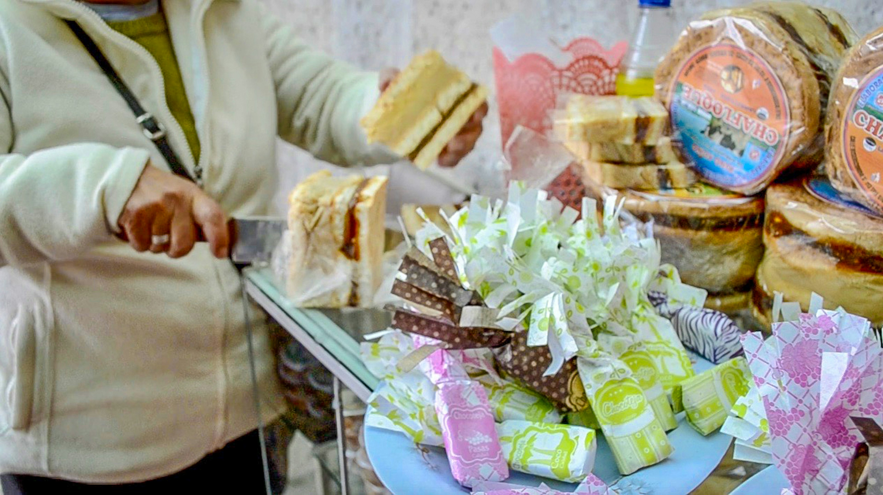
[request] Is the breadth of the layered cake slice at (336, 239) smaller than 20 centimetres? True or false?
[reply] true
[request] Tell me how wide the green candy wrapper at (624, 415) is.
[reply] 3.3 centimetres
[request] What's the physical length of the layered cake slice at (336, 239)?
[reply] 11.6 centimetres
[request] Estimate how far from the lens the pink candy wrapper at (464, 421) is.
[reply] 64.9 centimetres
